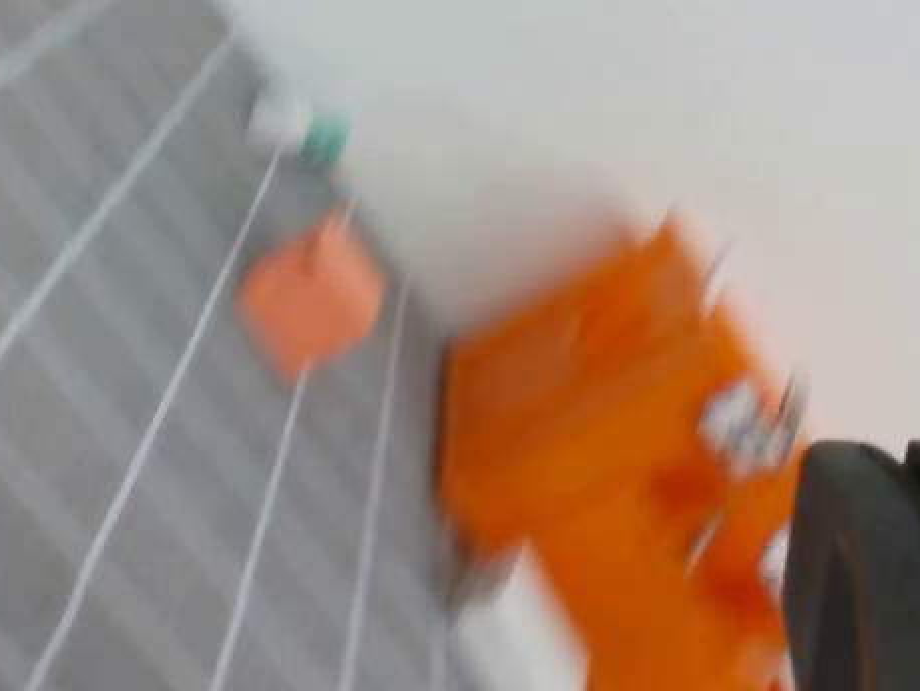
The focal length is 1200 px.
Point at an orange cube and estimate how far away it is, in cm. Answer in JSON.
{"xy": [312, 298], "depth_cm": 43.5}
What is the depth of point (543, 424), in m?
0.510
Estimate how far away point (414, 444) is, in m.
0.522
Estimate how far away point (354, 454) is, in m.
0.462
